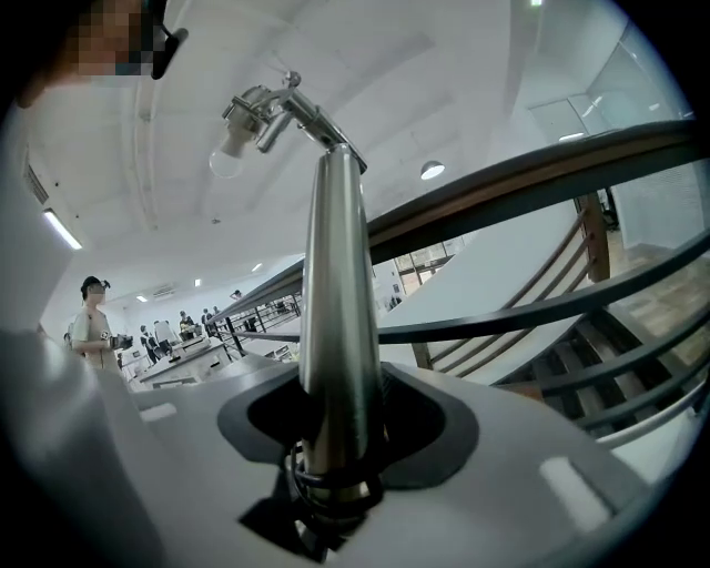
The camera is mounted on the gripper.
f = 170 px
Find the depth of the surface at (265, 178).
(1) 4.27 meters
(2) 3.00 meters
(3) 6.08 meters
(2)

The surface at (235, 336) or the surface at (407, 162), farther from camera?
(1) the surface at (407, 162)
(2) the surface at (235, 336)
(1)

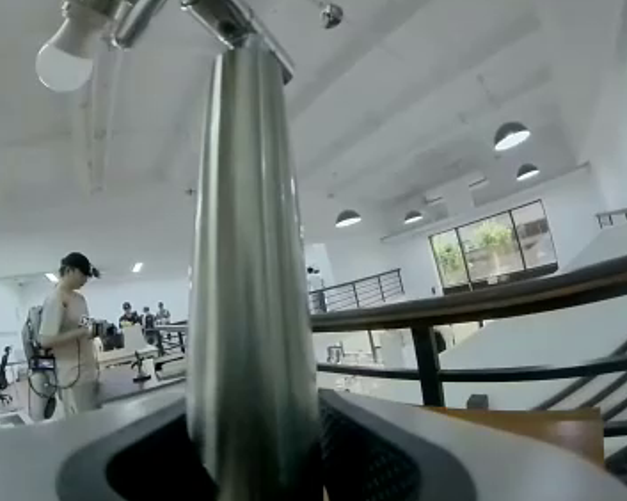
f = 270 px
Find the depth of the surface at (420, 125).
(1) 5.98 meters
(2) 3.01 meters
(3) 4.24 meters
(3)

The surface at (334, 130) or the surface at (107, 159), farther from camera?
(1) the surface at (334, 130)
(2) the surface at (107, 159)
(1)

